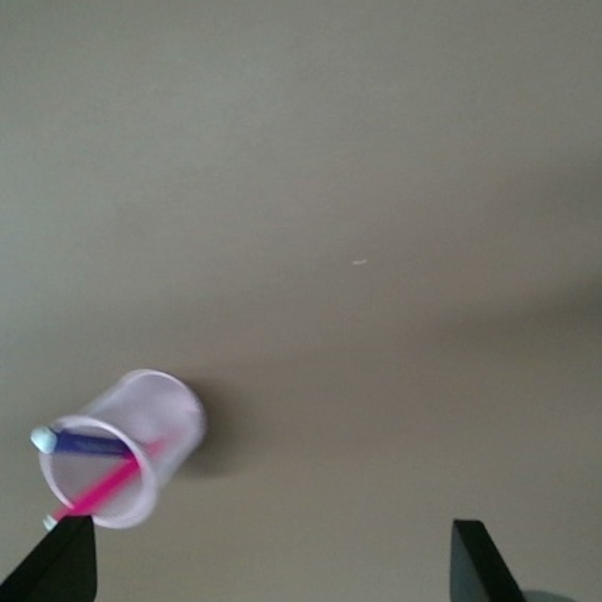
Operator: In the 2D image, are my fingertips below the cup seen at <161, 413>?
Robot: yes
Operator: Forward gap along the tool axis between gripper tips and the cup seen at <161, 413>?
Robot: 11in
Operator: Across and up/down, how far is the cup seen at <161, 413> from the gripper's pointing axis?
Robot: 4in left and 2in down
